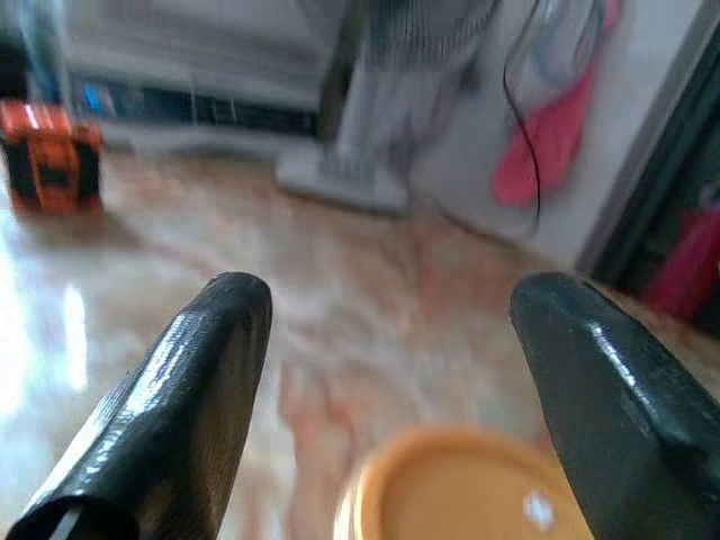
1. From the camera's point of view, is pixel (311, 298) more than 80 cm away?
No.
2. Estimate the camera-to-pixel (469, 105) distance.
Approx. 98 cm.
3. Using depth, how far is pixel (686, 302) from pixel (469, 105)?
Approx. 57 cm.
